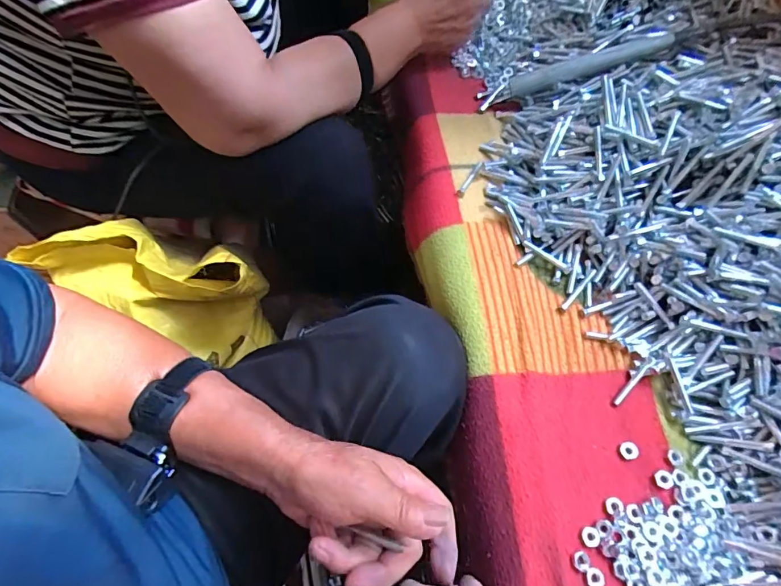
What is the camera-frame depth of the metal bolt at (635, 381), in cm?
41.3
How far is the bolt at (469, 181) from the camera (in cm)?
52.7
